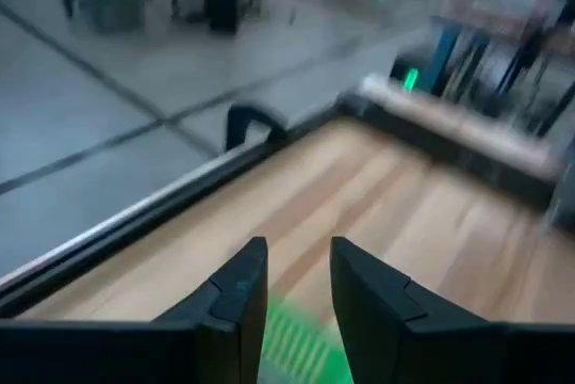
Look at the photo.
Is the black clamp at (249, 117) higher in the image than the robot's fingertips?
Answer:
yep
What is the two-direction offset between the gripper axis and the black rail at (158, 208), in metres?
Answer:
left by 0.123 metres and down by 0.075 metres
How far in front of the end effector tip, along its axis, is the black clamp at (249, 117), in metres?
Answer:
approximately 0.372 metres
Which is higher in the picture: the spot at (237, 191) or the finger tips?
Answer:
the spot at (237, 191)
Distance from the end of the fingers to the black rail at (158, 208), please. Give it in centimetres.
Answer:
approximately 26.5 centimetres
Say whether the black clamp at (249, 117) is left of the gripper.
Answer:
yep
